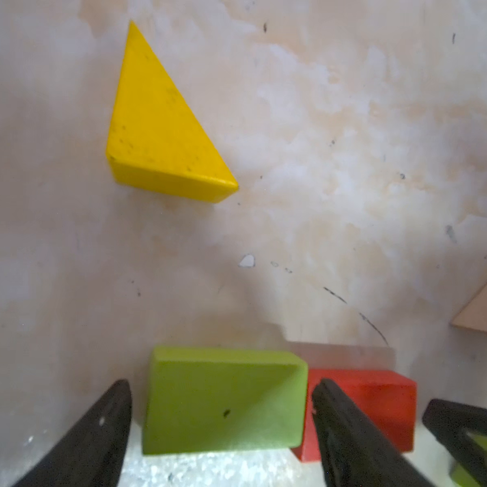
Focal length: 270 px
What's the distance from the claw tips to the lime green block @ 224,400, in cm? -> Roughly 0.4 centimetres
